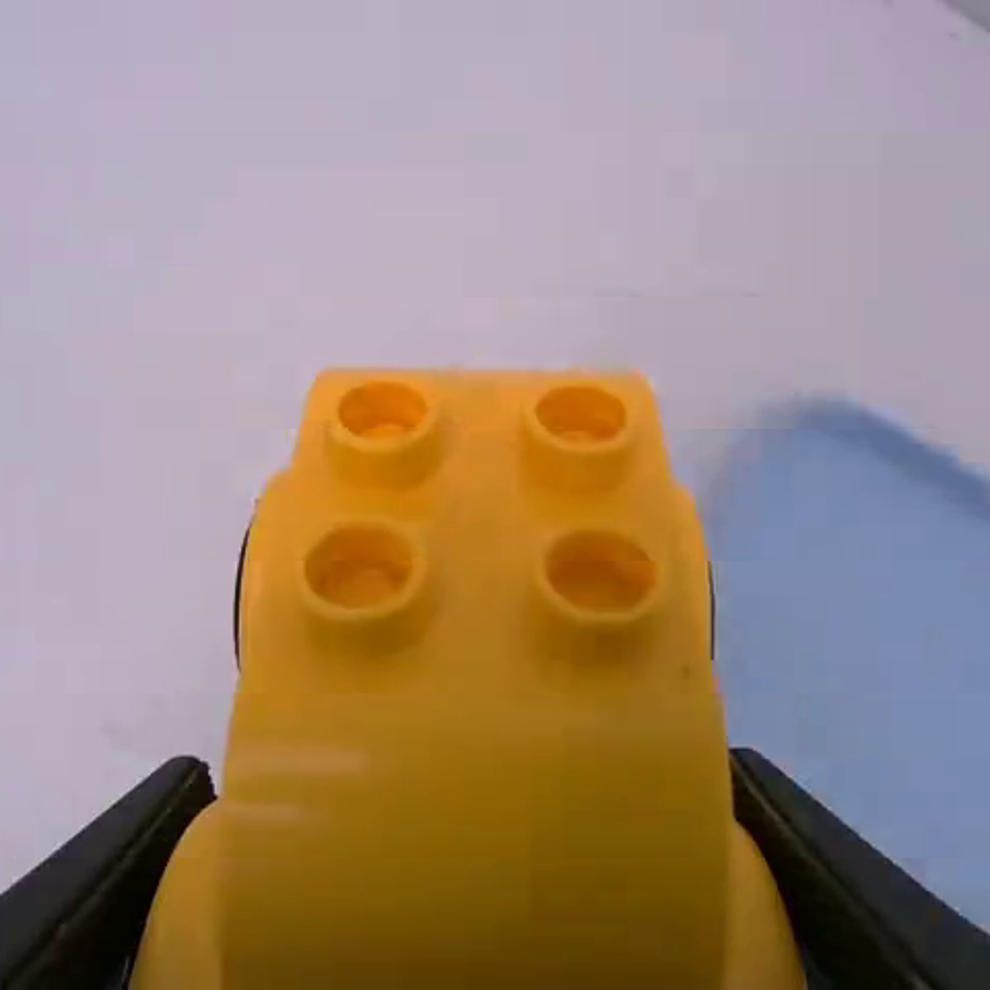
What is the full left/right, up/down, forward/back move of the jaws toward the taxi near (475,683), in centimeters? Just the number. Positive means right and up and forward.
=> (+0.0, +3.1, -1.7)
